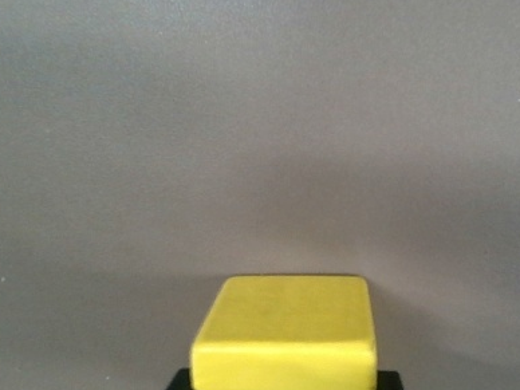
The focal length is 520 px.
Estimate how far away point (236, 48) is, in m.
0.17
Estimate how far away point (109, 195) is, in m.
0.18
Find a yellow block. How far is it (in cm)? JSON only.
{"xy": [286, 346], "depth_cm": 13.8}
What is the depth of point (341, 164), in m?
0.17
